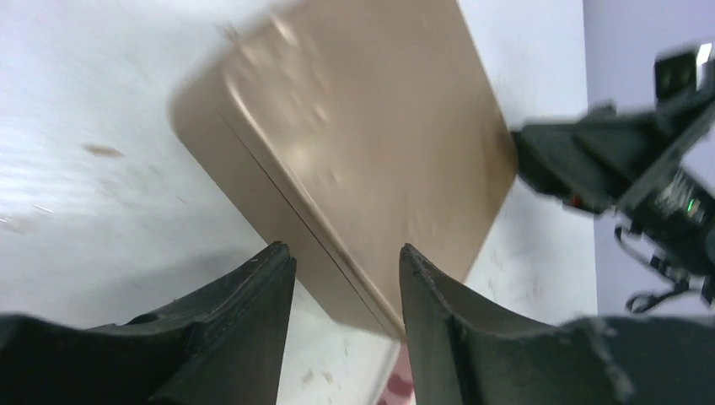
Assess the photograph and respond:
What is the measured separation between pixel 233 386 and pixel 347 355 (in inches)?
7.17

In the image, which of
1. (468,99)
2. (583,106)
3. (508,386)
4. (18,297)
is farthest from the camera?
(583,106)

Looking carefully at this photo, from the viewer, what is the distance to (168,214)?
0.177 metres

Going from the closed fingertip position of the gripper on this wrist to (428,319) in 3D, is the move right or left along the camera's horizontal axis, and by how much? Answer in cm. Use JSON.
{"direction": "right", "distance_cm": 2.2}

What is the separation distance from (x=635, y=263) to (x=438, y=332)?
0.725m

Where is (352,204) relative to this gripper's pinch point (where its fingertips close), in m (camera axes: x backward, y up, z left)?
(-0.020, 0.018, -0.004)

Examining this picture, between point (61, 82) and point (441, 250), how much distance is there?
0.200 meters

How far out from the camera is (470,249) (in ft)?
0.773

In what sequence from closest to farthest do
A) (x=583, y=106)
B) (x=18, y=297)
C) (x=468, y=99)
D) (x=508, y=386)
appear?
(x=508, y=386) → (x=18, y=297) → (x=468, y=99) → (x=583, y=106)

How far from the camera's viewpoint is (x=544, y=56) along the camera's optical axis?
20.04 inches

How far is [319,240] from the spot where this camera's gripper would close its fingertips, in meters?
0.023

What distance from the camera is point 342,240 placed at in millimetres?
165

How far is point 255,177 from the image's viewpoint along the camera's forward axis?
16.3cm

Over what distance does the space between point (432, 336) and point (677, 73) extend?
34.4 cm

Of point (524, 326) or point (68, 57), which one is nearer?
point (524, 326)

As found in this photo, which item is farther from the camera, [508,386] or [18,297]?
[18,297]

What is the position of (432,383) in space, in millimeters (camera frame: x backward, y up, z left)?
(-78, -38, -16)

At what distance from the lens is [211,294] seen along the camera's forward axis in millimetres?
90

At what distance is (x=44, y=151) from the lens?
0.480 ft

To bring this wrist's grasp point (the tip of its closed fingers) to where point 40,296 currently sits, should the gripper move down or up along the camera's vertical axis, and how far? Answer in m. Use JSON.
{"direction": "down", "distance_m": 0.019}

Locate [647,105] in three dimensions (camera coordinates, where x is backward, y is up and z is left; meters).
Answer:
(-0.617, 0.174, -0.500)

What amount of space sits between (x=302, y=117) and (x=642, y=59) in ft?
2.404

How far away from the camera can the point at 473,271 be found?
0.363 m

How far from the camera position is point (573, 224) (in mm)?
563

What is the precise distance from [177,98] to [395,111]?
0.108 metres

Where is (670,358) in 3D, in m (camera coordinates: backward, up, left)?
(-0.031, -0.013, -0.027)

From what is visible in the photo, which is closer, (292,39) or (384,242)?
(292,39)
